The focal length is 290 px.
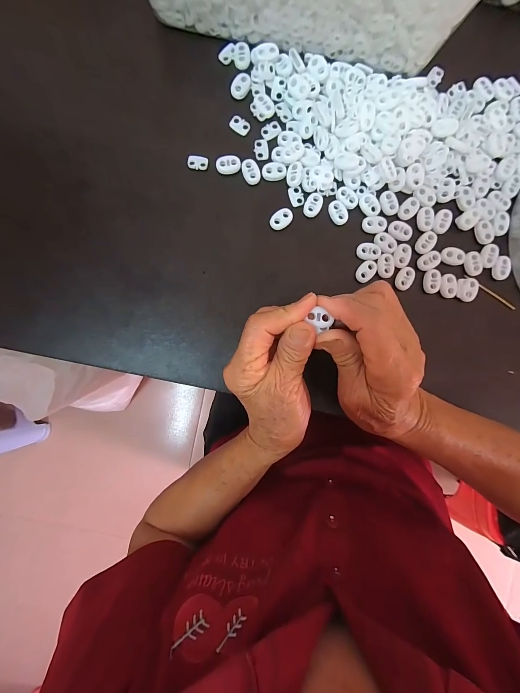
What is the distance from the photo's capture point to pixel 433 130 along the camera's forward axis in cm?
27.1

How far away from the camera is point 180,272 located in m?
0.278

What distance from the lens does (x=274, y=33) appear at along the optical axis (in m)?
0.261

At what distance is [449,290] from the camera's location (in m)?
0.278

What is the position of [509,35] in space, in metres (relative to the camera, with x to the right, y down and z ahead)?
(0.258, -0.322, 0.305)

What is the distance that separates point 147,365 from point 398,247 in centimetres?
26.1

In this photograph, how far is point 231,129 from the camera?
276 mm

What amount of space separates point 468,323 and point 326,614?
10.52 inches

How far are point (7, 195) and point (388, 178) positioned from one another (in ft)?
1.137

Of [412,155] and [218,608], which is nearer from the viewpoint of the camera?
[218,608]

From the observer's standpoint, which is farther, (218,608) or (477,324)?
(477,324)

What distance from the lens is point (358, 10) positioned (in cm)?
22.7

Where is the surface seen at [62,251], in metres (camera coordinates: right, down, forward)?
(-0.184, -0.088, 0.274)

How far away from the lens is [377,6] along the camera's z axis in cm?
22.1

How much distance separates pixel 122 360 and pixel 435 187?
13.16 inches

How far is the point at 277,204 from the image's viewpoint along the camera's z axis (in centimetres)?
27.8

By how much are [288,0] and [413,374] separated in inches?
11.84

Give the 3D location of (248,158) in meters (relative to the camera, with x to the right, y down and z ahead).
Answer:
(-0.011, -0.176, 0.276)

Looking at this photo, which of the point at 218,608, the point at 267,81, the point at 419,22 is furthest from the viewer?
the point at 267,81

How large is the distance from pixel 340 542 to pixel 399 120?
37.0 centimetres

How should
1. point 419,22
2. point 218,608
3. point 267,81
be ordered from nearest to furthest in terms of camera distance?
point 218,608
point 419,22
point 267,81

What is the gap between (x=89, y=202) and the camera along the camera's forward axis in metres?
0.274
